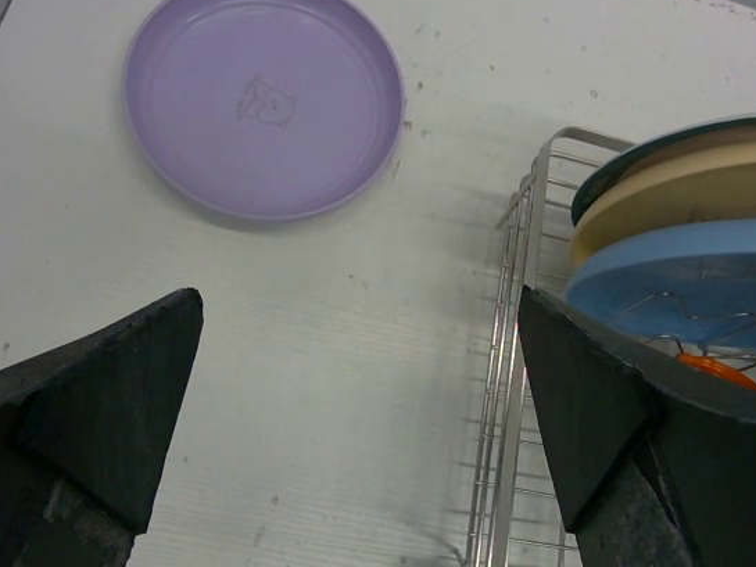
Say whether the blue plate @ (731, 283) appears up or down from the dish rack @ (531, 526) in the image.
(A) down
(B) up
B
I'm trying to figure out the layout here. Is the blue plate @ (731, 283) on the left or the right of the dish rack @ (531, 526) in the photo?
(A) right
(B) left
A
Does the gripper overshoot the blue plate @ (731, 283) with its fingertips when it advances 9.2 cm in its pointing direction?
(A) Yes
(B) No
B
